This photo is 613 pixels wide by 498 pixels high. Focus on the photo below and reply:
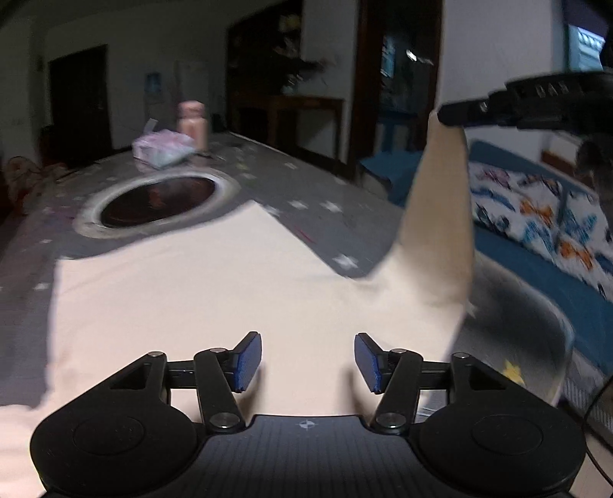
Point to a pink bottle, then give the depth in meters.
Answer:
[193, 123], 0.665 meters

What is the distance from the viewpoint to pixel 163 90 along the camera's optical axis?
11.268 feet

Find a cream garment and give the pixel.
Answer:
(191, 287)

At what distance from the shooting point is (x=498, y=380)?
0.068 meters

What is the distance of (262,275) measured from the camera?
264mm

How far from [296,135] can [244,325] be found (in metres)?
3.215

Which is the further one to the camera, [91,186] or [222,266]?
[91,186]

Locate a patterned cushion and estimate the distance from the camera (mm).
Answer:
(536, 215), 1031 mm

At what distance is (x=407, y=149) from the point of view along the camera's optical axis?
3.161 m

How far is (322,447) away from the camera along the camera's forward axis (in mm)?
50

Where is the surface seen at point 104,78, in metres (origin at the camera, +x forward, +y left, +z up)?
(2.752, 3.145, 2.933)

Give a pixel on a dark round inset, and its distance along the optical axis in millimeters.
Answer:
(156, 199), 441 millimeters

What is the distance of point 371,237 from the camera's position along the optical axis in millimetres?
344

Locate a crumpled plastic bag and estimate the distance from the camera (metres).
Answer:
(162, 148), 0.576 metres

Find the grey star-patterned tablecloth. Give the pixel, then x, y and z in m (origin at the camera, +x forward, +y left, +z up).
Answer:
(325, 215), at (0.390, -0.024, 0.075)

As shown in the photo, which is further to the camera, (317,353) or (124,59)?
(124,59)

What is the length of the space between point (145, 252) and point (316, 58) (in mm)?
2910

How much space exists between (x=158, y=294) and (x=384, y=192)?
3.735 ft

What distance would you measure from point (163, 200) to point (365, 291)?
384 mm

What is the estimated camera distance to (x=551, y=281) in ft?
2.669

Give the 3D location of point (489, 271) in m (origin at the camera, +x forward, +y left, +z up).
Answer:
(0.296, -0.220, -0.003)

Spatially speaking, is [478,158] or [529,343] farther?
[478,158]

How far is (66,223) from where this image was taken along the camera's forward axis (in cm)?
37.1
